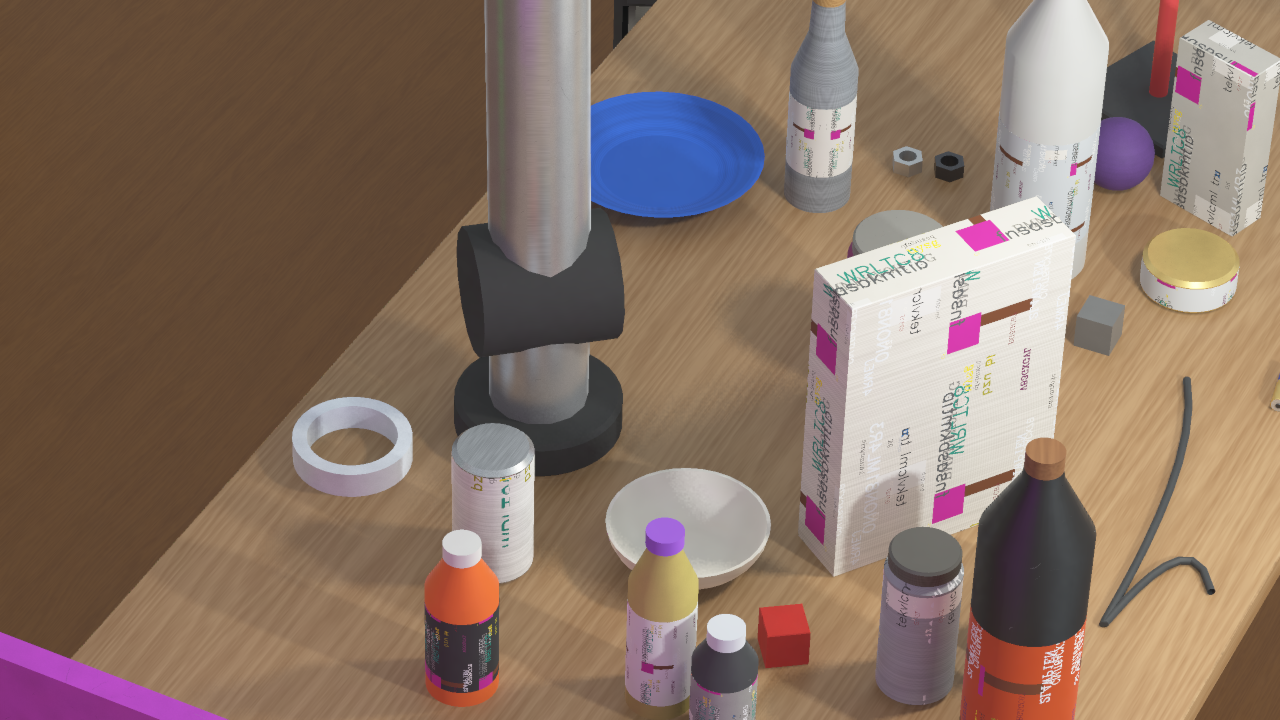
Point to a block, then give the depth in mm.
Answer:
[1099,325], 3791 mm

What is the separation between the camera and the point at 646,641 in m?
3.396

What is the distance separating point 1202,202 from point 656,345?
0.527 meters

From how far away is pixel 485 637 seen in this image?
3.414 meters

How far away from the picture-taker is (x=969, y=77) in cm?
412.0

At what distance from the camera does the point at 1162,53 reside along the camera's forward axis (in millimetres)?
4045

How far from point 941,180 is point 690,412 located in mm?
405

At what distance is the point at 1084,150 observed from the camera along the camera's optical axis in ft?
12.454

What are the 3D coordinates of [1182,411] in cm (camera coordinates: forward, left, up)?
(375.2, -46.2, -4.4)

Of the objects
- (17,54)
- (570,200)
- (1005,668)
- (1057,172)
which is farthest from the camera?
(17,54)

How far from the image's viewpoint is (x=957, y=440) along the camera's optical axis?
3556 mm

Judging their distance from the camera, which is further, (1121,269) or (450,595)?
(1121,269)

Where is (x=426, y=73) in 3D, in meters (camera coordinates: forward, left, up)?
(5.264, 0.255, 0.343)

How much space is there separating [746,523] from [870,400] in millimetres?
188

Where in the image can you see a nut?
(949,166)

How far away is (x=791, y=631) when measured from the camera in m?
3.477

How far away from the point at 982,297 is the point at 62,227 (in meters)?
1.808

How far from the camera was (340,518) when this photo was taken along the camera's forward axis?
11.877 ft

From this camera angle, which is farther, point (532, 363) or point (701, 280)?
point (701, 280)
